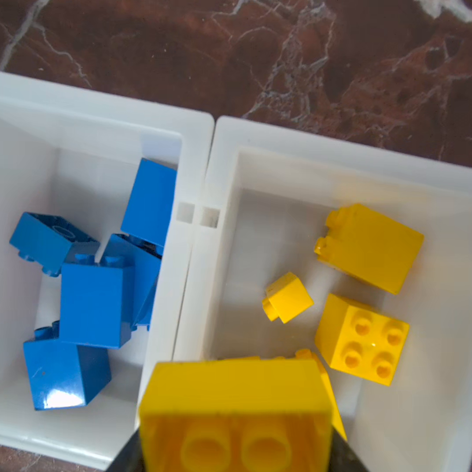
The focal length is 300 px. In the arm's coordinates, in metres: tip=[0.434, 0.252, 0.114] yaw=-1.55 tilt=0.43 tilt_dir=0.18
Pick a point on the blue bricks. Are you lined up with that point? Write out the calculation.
Blue bricks: pixel (95, 306)
Going straight down, the gripper lands at: (236, 434)
Gap right in the image ~ -0.074 m
Gap up in the image ~ 0.029 m
Image right, in the arm's axes = (cos(yaw), sin(yaw)) = (cos(-1.55), sin(-1.55)) = (0.021, -1.000)
Image up, in the arm's axes = (-sin(yaw), cos(yaw)) = (1.000, 0.021)
Move = gap right * image right + gap up * image up = -0.074 * (0.021, -1.000) + 0.029 * (1.000, 0.021) = (0.027, 0.075) m
Goal = tip + move = (0.434, 0.252) + (0.027, 0.075) = (0.461, 0.327) m
Distance to move = sqrt(0.027**2 + 0.075**2) = 0.080 m
Lined up (within 0.02 m)? 0.080 >= 0.02, so no
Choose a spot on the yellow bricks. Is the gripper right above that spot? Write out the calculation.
Yellow bricks: pixel (369, 247)
Going straight down, the gripper lands at: (236, 434)
Gap right in the image ~ 0.064 m
Gap up in the image ~ 0.057 m
Image right, in the arm's axes = (cos(yaw), sin(yaw)) = (cos(-1.55), sin(-1.55)) = (0.021, -1.000)
Image up, in the arm's axes = (-sin(yaw), cos(yaw)) = (1.000, 0.021)
Move = gap right * image right + gap up * image up = 0.064 * (0.021, -1.000) + 0.057 * (1.000, 0.021) = (0.058, -0.063) m
Goal = tip + move = (0.434, 0.252) + (0.058, -0.063) = (0.492, 0.189) m
Distance to move = sqrt(0.058**2 + (-0.063)**2) = 0.086 m
Lined up (within 0.02 m)? 0.086 >= 0.02, so no
